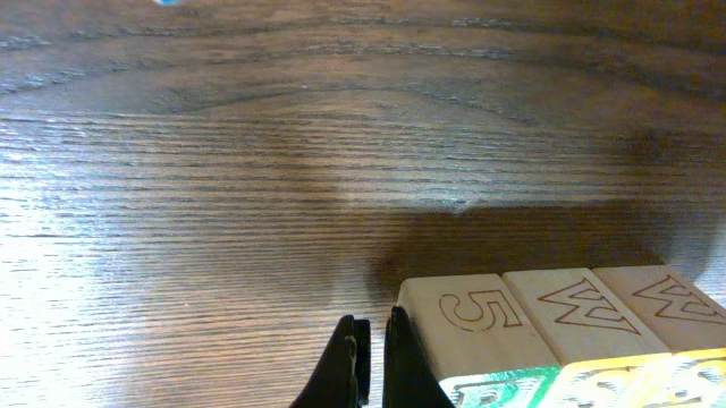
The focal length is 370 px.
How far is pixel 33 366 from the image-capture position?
3.79 inches

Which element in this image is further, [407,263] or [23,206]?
[407,263]

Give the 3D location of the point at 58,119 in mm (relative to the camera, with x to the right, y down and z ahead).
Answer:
(-56, -16, 67)

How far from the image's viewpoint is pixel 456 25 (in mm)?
70

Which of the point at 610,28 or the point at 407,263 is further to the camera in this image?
the point at 407,263

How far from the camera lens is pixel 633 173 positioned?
97 mm

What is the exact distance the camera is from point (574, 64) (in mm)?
78

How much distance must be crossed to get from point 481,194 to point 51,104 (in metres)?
0.091

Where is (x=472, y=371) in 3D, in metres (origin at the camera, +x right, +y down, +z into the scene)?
(0.023, 0.036, 0.078)

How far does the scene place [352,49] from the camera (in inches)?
2.73

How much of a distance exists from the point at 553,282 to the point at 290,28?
93mm

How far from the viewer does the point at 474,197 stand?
0.092m

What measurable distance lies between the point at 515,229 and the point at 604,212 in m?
0.027

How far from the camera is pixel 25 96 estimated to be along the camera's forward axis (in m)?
0.064

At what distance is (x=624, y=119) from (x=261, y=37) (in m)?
0.085

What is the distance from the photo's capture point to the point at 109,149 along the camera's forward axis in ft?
0.233

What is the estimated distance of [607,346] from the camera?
0.286 ft

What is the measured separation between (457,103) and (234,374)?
10.0 cm

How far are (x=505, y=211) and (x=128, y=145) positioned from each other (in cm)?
8.8

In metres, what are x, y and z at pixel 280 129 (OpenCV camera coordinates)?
(-0.017, -0.015, 0.075)
